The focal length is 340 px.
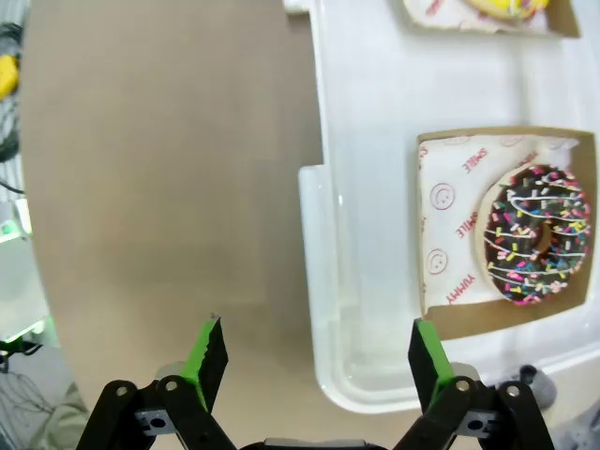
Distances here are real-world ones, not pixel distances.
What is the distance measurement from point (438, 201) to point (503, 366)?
15.6 cm

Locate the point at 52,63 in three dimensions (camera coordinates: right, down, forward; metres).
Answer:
(-0.214, -0.147, 0.210)

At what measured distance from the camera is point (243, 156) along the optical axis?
0.22 m

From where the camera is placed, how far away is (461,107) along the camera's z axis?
199 millimetres

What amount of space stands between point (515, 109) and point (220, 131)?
0.683 feet

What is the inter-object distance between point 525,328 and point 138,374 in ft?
1.12

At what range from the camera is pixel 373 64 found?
0.20 m

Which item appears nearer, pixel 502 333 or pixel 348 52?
pixel 348 52

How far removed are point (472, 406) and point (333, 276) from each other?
0.443ft

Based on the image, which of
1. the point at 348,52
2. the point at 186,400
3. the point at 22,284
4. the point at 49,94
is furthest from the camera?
the point at 22,284

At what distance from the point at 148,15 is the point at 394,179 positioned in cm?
21.9

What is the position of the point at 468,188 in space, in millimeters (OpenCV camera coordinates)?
(114, -30, 211)

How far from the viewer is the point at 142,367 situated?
0.27 metres

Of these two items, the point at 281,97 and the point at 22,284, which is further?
the point at 22,284

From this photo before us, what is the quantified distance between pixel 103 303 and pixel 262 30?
251mm

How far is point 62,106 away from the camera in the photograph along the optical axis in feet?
0.72

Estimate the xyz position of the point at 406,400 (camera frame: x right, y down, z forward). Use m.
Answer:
(0.084, 0.134, 0.240)

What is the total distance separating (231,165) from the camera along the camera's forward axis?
8.83 inches

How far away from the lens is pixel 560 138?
0.18 meters

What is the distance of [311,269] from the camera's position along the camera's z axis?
20.8cm

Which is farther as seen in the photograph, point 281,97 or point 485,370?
point 485,370

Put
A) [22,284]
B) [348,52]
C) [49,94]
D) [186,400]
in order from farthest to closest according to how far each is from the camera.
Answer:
[22,284] > [49,94] > [348,52] > [186,400]

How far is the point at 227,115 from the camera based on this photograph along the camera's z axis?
0.712ft
